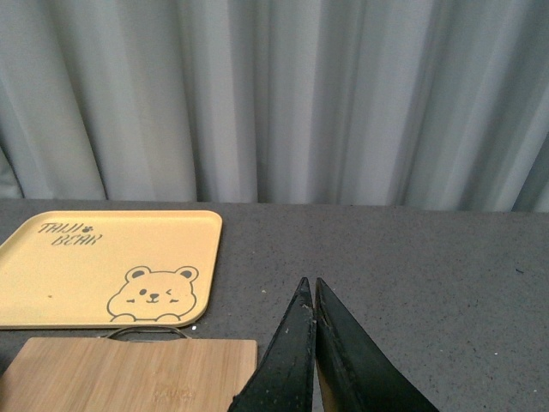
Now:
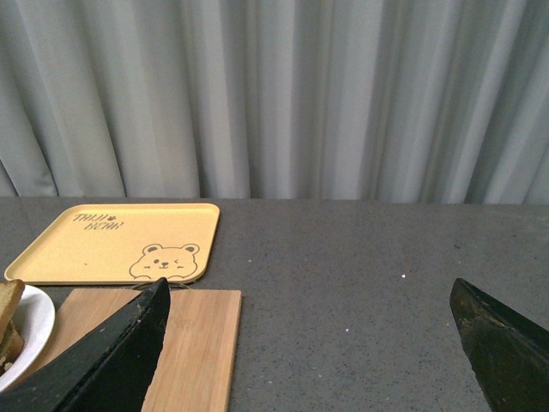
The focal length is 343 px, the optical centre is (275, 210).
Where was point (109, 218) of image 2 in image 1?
[84, 229]
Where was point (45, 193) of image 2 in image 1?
[6, 194]
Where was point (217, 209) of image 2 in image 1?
[219, 218]
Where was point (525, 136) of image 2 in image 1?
out of view
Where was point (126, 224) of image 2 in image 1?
[105, 237]
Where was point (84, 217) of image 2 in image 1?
[53, 228]
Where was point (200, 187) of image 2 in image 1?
[197, 189]
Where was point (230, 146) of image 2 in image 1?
[234, 140]
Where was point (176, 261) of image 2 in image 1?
[168, 292]
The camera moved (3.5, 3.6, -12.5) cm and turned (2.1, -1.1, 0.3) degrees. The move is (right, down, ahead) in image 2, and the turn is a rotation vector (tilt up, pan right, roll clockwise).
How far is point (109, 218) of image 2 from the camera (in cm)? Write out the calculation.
In image 1: (84, 229)
Lens distortion: small
With the camera's turn undone = (84, 229) rotated by (-2.1, 1.1, -0.3) degrees = (92, 242)
Disparity in y = 242 - 218 = 24 px
Pixels from centre = 242 - 210 = 32 px
Depth = (focal length * move down - pixels from centre * move ahead) / disparity = (343 * 3.6 - 32 * (-12.5)) / 24 = (1234.8 - (-400)) / 24 = 1634.8 / 24 = 68.1 cm
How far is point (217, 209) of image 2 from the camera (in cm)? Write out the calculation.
In image 1: (219, 218)
Lens distortion: small
With the camera's turn undone = (219, 218) rotated by (-2.1, 1.1, -0.3) degrees = (226, 231)
Disparity in y = 231 - 209 = 22 px
Pixels from centre = 231 - 210 = 21 px
Depth = (focal length * move down - pixels from centre * move ahead) / disparity = (343 * 3.6 - 21 * (-12.5)) / 22 = (1234.8 - (-262.5)) / 22 = 1497.3 / 22 = 68.1 cm
